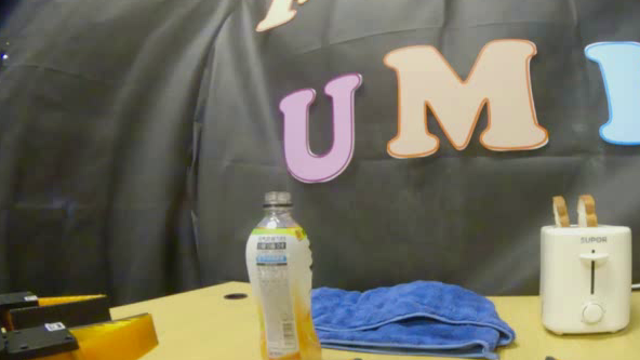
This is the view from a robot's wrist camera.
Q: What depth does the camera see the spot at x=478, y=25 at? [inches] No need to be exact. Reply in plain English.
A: Measured from the camera, the spot at x=478, y=25 is 30 in away.
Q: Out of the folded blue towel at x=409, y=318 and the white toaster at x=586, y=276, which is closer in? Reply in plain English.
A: Looking at the folded blue towel at x=409, y=318 and the white toaster at x=586, y=276, the camera sits closer to the white toaster.
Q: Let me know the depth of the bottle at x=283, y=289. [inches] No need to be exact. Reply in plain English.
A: The distance between the lens and the bottle at x=283, y=289 is 12 in.
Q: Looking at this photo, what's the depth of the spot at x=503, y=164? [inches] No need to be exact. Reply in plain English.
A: The estimated depth of the spot at x=503, y=164 from the camera is 26 in.
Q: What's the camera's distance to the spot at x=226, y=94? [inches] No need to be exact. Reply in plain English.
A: The spot at x=226, y=94 is at a depth of 48 in.
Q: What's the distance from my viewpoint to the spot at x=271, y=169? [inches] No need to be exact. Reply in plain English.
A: The estimated depth of the spot at x=271, y=169 from the camera is 40 in.
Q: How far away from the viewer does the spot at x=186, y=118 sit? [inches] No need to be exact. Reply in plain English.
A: Seen from the camera, the spot at x=186, y=118 lies at a depth of 48 in.
